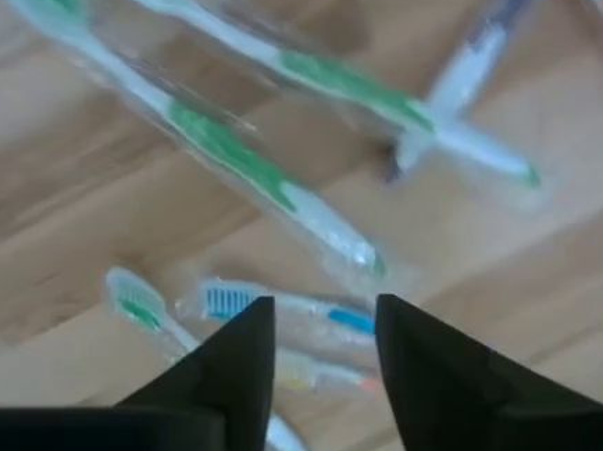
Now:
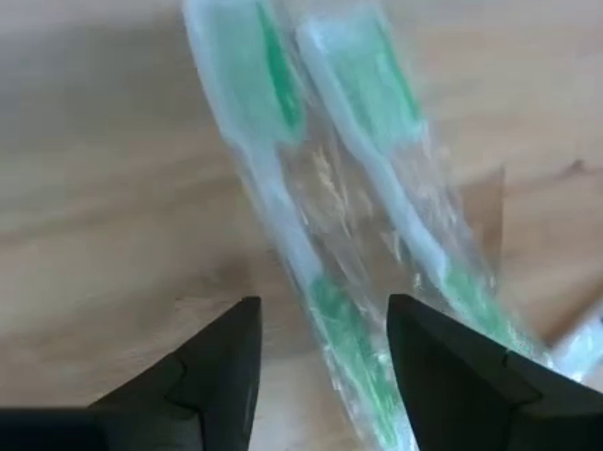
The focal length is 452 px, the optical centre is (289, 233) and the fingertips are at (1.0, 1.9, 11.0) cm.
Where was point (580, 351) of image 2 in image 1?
[457, 82]
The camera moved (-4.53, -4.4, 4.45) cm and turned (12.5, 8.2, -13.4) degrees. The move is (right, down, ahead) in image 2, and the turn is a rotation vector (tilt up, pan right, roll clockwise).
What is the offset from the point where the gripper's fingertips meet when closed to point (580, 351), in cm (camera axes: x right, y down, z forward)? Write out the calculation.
In image 1: (457, 82)
Lens distortion: small
Corrected for the turn = (457, 82) rotated by (-12.5, -8.2, 13.4) degrees = (399, 221)
Disparity in x = 399 - 580 = -181 px
Pixels from centre = 399 - 289 = 110 px
Depth = (focal length * move right - pixels from centre * move ahead) / disparity = (452 * (-4.53) - 110 * 4.45) / (-181) = (-2047.56 - 489.5) / (-181) = -2537.06 / (-181) = 14.0 cm
Right of the camera = (x - centre x) * depth / focal length = (580 - 289) * 14.0 / 452 = 9.0 cm
Down from the camera = (y - centre y) * depth / focal length = (351 - 233) * 14.0 / 452 = 3.7 cm
Offset = (right, down, depth) - fingertips = (9.0, 3.7, 14.0) - (1.0, 1.9, 11.0) = (8.0, 1.8, 3.0) cm
If I closed now, would that point be between the fingertips? no
